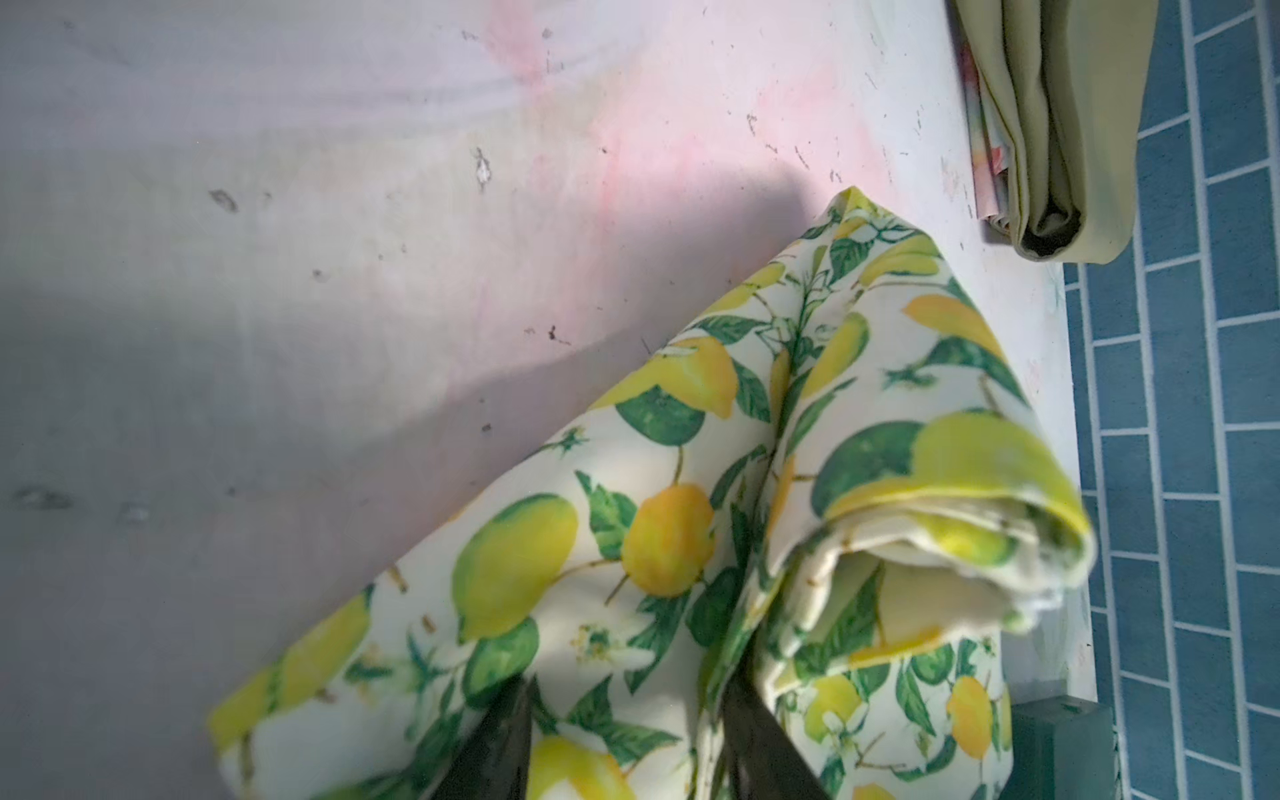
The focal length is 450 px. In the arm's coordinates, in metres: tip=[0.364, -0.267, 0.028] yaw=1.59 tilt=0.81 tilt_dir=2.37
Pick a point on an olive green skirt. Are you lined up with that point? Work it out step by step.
Olive green skirt: at (1051, 104)
Where the gripper would land, going straight down: (620, 692)
Offset right in the image ≈ 0.315 m
Offset up in the image ≈ 0.254 m
Image right, in the arm's axes = (cos(yaw), sin(yaw)) = (cos(1.59), sin(1.59)) = (-0.019, 1.000)
Image up, in the arm's axes = (-sin(yaw), cos(yaw)) = (-1.000, -0.019)
Move = offset right × image right + offset up × image up = 0.315 × (-0.019, 1.000) + 0.254 × (-1.000, -0.019) = (-0.260, 0.310) m
Target = tip + move = (0.364, -0.267) + (-0.260, 0.310) = (0.104, 0.043) m
Distance to move = √((-0.260)² + 0.310²) = 0.405 m
Lined up (within 0.02 m)? 0.405 ≥ 0.02, so no
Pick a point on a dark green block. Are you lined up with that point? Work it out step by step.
Dark green block: at (1059, 749)
Where the gripper would land, going straight down: (620, 692)
Offset right in the image ≈ 0.327 m
Offset up in the image ≈ -0.117 m
Image right, in the arm's axes = (cos(yaw), sin(yaw)) = (cos(1.59), sin(1.59)) = (-0.019, 1.000)
Image up, in the arm's axes = (-sin(yaw), cos(yaw)) = (-1.000, -0.019)
Move = offset right × image right + offset up × image up = 0.327 × (-0.019, 1.000) + (-0.117) × (-1.000, -0.019) = (0.111, 0.329) m
Target = tip + move = (0.364, -0.267) + (0.111, 0.329) = (0.475, 0.062) m
Distance to move = √(0.111² + 0.329²) = 0.347 m
Lined up (within 0.02 m)? 0.347 ≥ 0.02, so no
